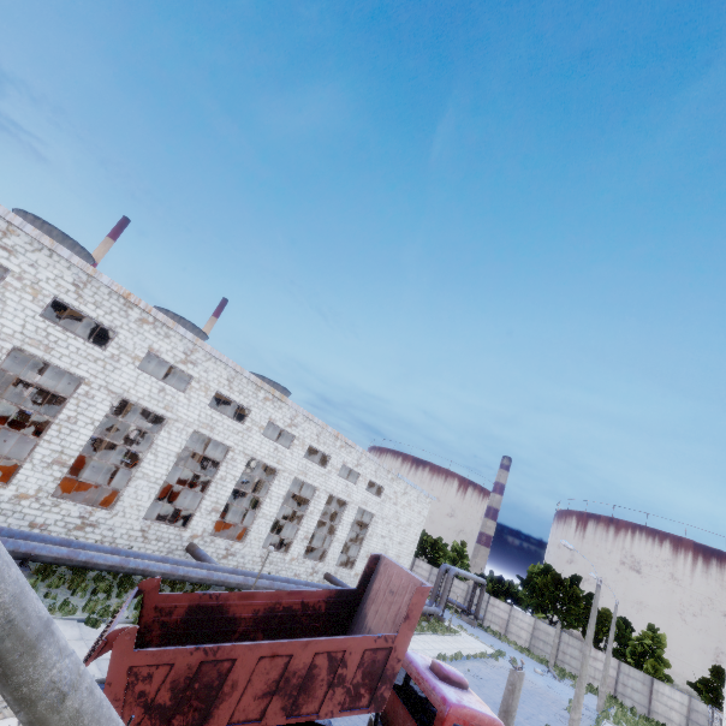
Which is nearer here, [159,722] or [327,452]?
[159,722]

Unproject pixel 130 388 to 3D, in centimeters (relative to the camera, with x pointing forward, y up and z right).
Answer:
(1885, -132, -1158)

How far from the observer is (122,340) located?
18.3 m

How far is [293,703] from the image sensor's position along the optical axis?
311 inches

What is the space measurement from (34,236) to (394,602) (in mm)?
18870

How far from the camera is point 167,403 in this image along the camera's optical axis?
20.3 metres

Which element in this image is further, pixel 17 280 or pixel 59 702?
pixel 17 280

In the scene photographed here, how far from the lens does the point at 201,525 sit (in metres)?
22.6

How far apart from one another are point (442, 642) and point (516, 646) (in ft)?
61.8

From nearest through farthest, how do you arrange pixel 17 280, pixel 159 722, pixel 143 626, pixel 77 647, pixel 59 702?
1. pixel 59 702
2. pixel 159 722
3. pixel 143 626
4. pixel 77 647
5. pixel 17 280

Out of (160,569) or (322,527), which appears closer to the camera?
(160,569)

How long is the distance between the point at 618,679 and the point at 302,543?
40.3 metres

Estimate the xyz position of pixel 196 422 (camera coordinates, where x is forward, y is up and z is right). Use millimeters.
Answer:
(21699, -3427, -9510)

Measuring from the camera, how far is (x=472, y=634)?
4059 centimetres

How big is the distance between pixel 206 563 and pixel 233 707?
542 inches

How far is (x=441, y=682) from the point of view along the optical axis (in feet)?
33.1

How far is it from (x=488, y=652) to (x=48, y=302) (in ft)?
145

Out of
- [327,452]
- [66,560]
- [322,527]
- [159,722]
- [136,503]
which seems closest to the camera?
[159,722]

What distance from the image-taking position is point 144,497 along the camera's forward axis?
1993cm

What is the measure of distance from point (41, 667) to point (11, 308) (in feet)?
60.1

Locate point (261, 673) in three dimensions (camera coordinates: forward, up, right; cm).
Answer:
(780, -632, -207)

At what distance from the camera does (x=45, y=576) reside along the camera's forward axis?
45.0ft

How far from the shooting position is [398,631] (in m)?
8.86
